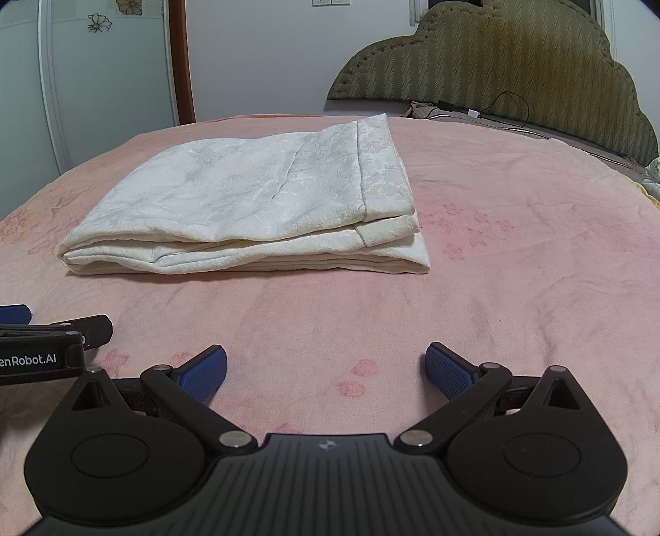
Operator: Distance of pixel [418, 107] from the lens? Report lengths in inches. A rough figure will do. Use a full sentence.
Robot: Pixel [418, 107] sits 43in from the camera.
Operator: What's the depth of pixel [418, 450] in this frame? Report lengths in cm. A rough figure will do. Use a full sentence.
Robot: Pixel [418, 450] appears at a camera distance of 6cm.
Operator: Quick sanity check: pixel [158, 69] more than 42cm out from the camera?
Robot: yes
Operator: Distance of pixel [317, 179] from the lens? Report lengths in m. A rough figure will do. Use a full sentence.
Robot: In this image, the depth of pixel [317, 179] is roughly 0.24m.
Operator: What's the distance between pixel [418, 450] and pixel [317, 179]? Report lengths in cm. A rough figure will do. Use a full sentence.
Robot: distance from pixel [418, 450] to pixel [317, 179] is roughly 22cm
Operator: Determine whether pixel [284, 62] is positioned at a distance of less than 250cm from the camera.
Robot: yes
